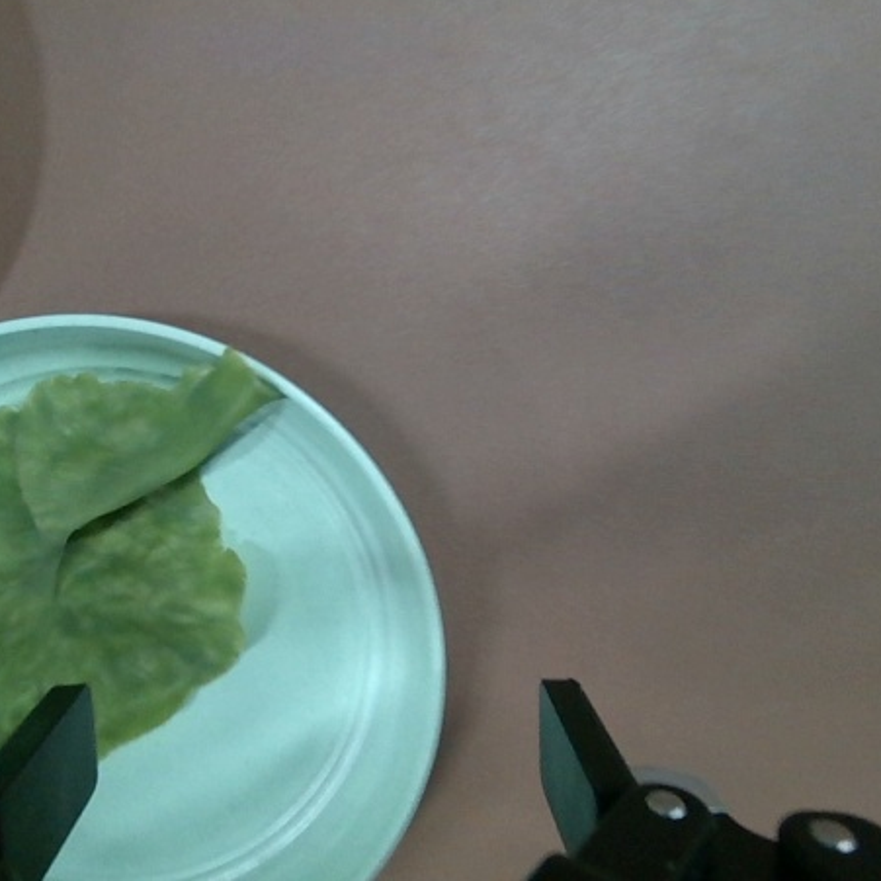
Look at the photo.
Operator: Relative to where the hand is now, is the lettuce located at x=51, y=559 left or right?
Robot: left
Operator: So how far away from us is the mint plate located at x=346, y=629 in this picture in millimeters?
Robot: approximately 218 millimeters
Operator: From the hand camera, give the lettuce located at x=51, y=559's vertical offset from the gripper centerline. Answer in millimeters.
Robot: 14 millimeters up
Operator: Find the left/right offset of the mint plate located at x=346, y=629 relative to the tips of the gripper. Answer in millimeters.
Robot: 5 millimeters right
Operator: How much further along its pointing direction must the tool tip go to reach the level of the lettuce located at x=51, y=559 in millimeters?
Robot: approximately 48 millimeters
